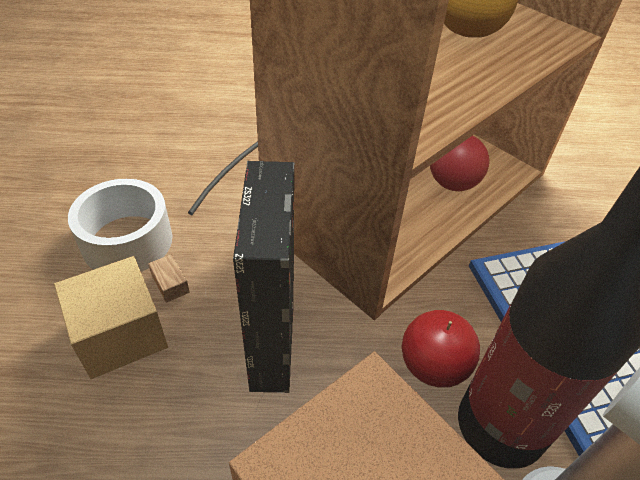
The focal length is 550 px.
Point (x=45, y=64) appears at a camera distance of 816 mm.
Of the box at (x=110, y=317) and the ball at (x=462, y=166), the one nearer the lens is the box.
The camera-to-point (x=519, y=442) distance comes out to 408 mm.
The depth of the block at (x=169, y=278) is 535 mm.
